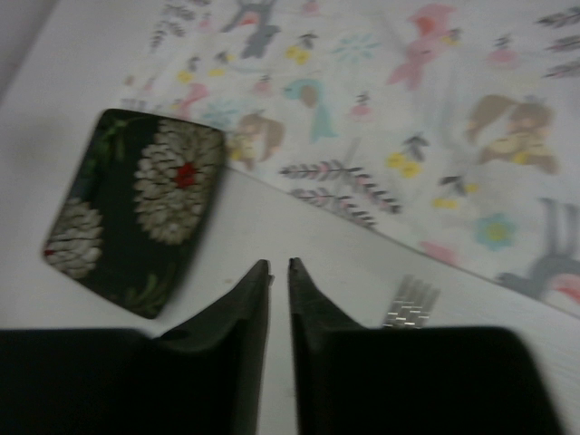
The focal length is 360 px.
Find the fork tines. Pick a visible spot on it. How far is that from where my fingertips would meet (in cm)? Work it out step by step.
Where the fingertips would meet: at (279, 266), depth ≈ 14.9 cm
Fork tines: at (413, 304), depth ≈ 26.1 cm
Forward = object depth - fingertip depth = 26.1 - 14.9 = 11.2 cm
Right of the fingertips ≈ 9.4 cm
Down from the fingertips ≈ 4.2 cm
Distance = √(forward² + right² + down²) = √(11.2² + 9.4² + 4.2²) = 15.2 cm
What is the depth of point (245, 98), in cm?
36.9
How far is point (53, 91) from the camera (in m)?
0.513
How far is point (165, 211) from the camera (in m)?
0.364
